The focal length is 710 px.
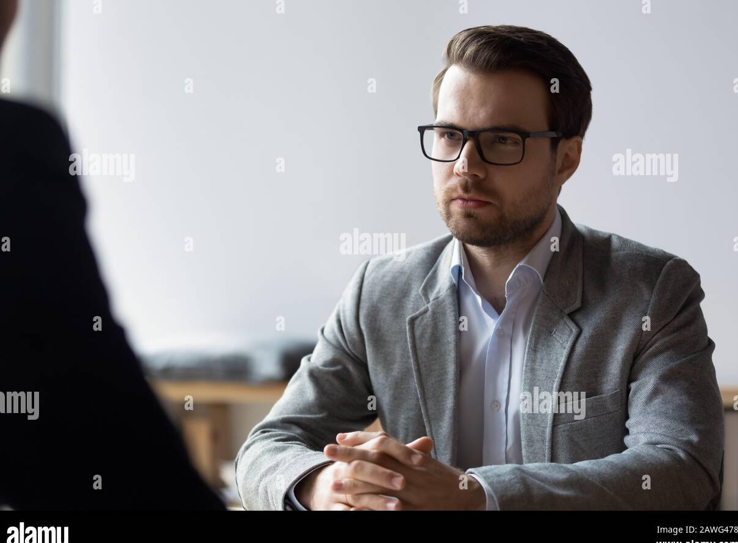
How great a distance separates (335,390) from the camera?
4.00 feet

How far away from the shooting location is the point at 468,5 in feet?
5.26

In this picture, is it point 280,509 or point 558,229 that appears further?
point 558,229

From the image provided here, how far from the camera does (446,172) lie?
116cm

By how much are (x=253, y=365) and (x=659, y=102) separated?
117 cm

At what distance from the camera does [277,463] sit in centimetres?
106

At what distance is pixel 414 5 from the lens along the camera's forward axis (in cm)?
172

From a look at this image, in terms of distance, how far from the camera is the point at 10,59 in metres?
1.94

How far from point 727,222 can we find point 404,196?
0.73m

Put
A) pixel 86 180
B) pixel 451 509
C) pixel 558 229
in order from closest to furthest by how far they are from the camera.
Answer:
1. pixel 451 509
2. pixel 558 229
3. pixel 86 180

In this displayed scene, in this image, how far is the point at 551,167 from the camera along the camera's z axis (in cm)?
123

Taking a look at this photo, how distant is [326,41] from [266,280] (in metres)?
0.64

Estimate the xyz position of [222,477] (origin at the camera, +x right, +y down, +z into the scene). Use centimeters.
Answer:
(-42, 59, 205)

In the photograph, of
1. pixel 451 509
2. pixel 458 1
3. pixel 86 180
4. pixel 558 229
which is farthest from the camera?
pixel 86 180

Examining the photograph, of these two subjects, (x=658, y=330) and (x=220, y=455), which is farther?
(x=220, y=455)

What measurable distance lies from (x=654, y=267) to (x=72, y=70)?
1.67 metres

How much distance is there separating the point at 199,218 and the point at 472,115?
1053mm

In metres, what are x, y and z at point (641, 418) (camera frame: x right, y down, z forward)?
(0.40, 0.22, 1.04)

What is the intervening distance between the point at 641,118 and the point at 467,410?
83 cm

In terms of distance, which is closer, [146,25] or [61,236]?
[61,236]

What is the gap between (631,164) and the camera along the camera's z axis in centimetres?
158

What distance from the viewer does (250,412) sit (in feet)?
6.86

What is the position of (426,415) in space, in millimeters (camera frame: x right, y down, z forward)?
(94, 236, 1169)
